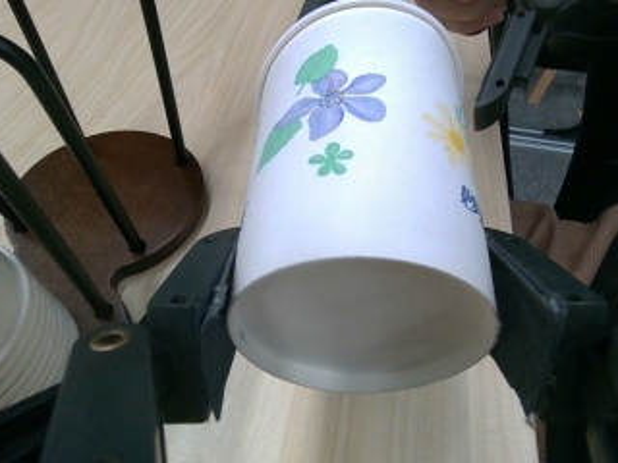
- Estimate the camera's range to the surface at x=364, y=53.
- ~86 millimeters
- Is the surface at x=112, y=419 further away from the camera than the surface at x=393, y=363? Return a boolean.
- False
- What's the distance to the surface at x=337, y=149 from the camera position?
- ~72 millimeters
- Guess how far the surface at x=483, y=365 is from the lens.
- ~199 millimeters
- How much more distant from the viewpoint is the surface at x=180, y=93 than the surface at x=199, y=369?
- ~250 millimeters
